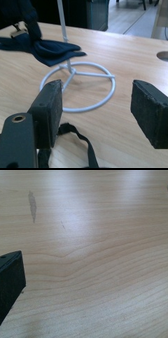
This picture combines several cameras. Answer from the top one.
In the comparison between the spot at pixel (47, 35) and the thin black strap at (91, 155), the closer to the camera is the thin black strap at (91, 155).
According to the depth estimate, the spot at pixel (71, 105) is 24 centimeters from the camera.
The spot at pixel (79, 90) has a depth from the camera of 27 centimeters.
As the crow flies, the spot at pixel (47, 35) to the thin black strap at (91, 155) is 41 centimeters.
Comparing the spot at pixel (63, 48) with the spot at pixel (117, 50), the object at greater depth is the spot at pixel (117, 50).
